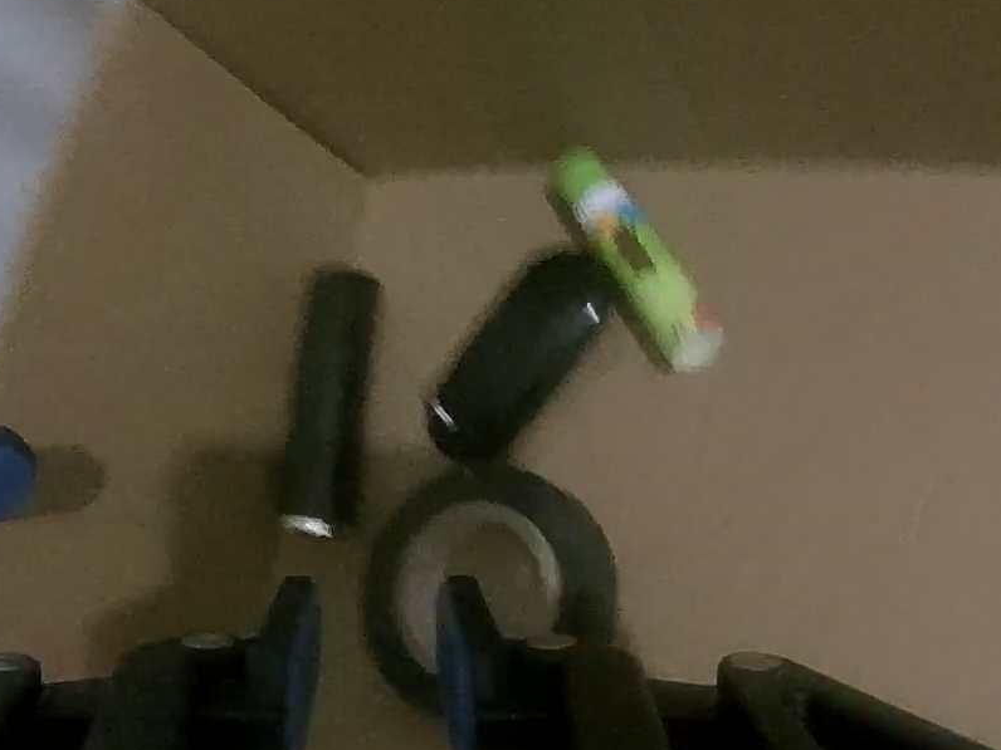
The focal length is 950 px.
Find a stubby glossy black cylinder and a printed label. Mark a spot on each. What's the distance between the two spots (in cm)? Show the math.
Stubby glossy black cylinder: pixel (519, 353), depth ≈ 22.8 cm
Printed label: pixel (633, 259), depth ≈ 21.8 cm
Gap in the image plane ≈ 3.4 cm
Depth gap = 22.8 − 21.8 = 1.0 cm
Distance = √(gap in the image plane² + depth gap²) = √(3.4² + 1.0²) = 3.5 cm
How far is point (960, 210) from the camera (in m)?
0.184
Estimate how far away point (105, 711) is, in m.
0.082
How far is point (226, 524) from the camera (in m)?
0.273
